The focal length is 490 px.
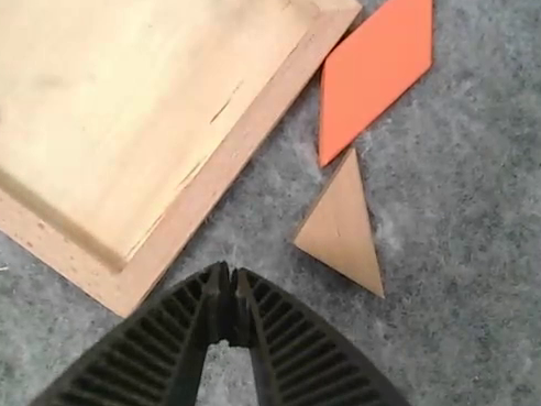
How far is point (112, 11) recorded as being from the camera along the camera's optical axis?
0.16 m

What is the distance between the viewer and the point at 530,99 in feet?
0.56

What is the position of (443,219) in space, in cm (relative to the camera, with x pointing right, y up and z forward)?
(5.8, -0.5, 16.6)

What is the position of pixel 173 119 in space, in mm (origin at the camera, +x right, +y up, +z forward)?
(-31, 26, 156)

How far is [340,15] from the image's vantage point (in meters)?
0.16

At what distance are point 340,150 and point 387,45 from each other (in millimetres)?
36

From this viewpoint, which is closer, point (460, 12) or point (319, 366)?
point (319, 366)

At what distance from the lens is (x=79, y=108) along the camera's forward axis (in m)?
0.15

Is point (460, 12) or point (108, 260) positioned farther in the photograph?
point (460, 12)

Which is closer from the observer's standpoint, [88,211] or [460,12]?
[88,211]

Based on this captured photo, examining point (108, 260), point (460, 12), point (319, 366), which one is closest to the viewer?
point (319, 366)

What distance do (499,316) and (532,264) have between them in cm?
2.1

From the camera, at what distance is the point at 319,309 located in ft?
0.53

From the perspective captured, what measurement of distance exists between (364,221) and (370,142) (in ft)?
0.09

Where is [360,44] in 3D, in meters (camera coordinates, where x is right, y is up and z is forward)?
(0.028, 0.050, 0.157)

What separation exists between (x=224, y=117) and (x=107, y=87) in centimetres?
3.8

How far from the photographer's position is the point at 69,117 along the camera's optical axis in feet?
0.50

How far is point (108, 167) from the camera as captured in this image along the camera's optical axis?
0.15 meters

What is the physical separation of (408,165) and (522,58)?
0.185ft

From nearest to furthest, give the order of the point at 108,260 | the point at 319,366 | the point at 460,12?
the point at 319,366
the point at 108,260
the point at 460,12

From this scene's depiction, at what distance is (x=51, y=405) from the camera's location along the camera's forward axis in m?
0.08

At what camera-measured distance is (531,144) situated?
171 mm

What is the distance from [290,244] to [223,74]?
0.193 feet
